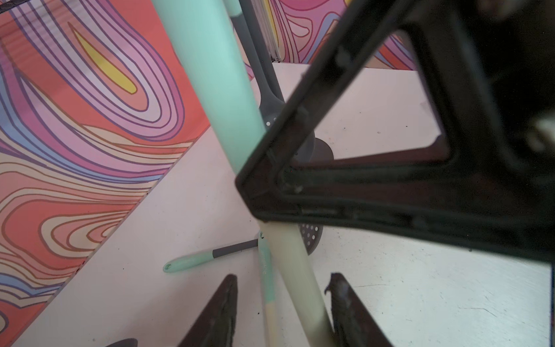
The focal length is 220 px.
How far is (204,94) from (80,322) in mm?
566

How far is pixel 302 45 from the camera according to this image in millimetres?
737

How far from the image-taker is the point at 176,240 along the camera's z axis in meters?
0.46

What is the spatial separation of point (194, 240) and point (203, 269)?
0.210 ft

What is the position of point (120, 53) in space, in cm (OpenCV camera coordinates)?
(-34.5, -24.8, 48.3)

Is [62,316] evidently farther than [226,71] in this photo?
Yes

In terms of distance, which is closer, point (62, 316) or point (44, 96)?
point (44, 96)

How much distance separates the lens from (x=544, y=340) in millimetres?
239

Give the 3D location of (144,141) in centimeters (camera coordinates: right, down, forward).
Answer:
(-33.9, -7.8, 56.9)

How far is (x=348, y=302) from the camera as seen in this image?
3.02 inches

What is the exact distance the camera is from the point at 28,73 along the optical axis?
391 mm

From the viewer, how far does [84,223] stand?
517mm

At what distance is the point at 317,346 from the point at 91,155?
0.60 meters

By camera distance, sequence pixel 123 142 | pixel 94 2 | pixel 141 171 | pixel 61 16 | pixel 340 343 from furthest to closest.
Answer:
1. pixel 141 171
2. pixel 123 142
3. pixel 94 2
4. pixel 61 16
5. pixel 340 343

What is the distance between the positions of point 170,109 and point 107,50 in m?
0.17

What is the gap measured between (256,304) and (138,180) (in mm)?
437

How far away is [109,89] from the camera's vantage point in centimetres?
48.7

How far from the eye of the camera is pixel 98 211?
0.53 meters

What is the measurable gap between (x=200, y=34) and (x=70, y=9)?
56.1 cm

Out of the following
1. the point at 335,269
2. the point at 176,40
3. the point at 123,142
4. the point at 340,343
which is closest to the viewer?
the point at 176,40

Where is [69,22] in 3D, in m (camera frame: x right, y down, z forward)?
(-0.390, -0.266, 0.410)

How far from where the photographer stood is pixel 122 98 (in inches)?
20.03

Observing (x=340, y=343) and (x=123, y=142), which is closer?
(x=340, y=343)
